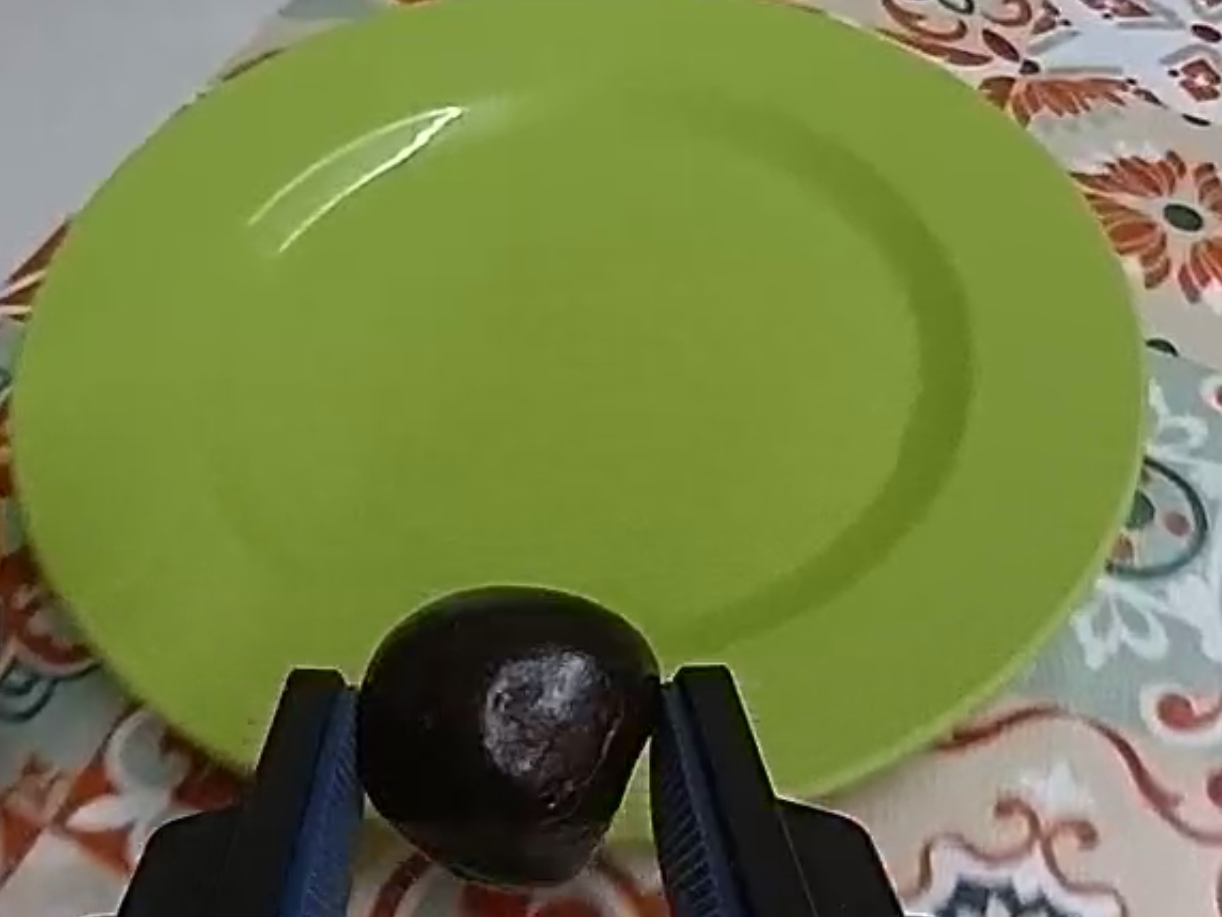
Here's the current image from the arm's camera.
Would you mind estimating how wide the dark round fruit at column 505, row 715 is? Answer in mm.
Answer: 25
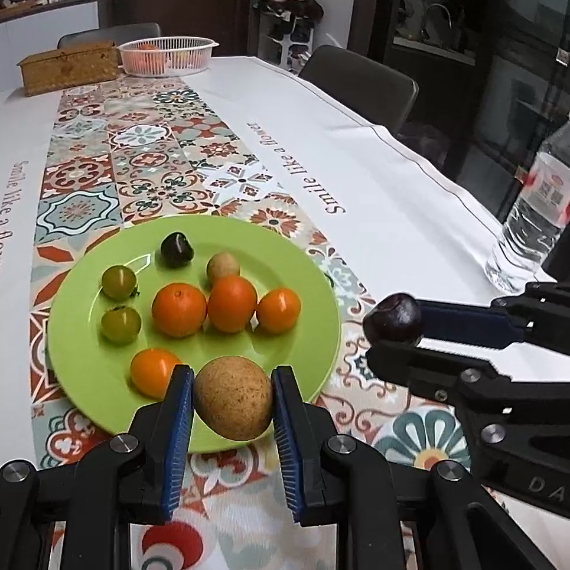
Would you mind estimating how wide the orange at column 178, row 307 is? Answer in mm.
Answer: 38
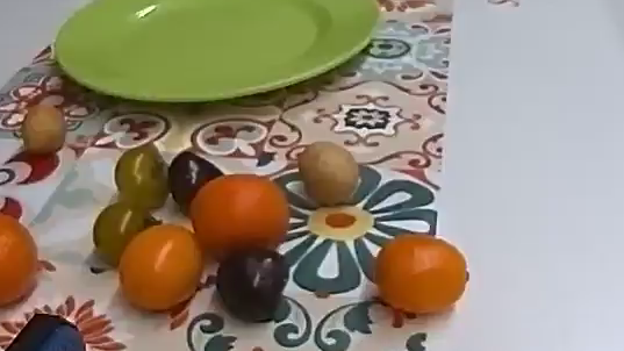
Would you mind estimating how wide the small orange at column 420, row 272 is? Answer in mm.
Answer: 35
